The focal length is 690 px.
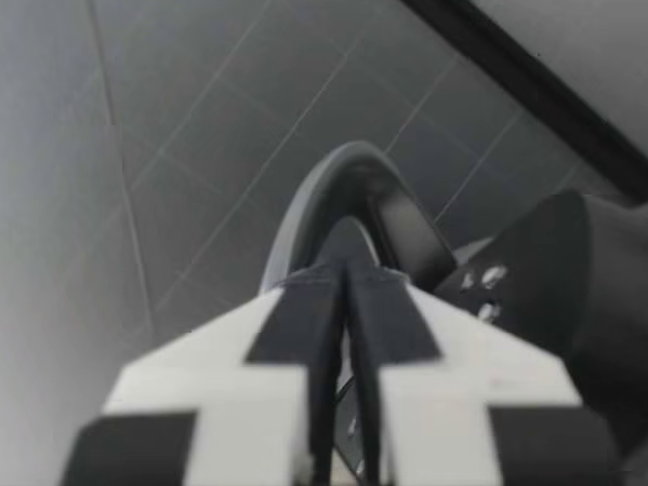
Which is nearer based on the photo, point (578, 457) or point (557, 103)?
point (578, 457)

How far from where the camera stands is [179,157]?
35.8 cm

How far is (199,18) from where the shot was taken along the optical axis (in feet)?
1.139

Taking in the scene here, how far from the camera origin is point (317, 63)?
354mm

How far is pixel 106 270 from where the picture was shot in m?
0.365

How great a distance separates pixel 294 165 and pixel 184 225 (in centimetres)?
6.6

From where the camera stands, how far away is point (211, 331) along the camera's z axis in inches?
3.15

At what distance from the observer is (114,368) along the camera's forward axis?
0.374 metres

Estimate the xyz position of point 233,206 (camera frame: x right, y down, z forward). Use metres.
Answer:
(-0.048, -0.019, 0.365)

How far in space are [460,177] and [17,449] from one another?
280mm

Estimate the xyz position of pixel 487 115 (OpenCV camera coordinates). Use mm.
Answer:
(87, -69, 365)

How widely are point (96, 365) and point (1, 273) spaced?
2.67 inches

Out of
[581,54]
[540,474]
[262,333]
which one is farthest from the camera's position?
[581,54]

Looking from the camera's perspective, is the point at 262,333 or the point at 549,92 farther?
the point at 549,92

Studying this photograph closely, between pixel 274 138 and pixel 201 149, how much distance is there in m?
0.038

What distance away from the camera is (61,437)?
1.241ft

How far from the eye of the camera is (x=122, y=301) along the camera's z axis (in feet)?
1.208

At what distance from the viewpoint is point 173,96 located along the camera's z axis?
0.353 meters

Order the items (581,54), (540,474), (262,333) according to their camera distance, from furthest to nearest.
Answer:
(581,54) > (262,333) > (540,474)

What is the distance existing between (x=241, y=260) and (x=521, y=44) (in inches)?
7.23

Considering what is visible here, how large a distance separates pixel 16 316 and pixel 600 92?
0.326 metres

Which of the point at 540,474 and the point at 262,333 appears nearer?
the point at 540,474

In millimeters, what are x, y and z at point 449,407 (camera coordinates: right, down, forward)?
(11, 14, 59)
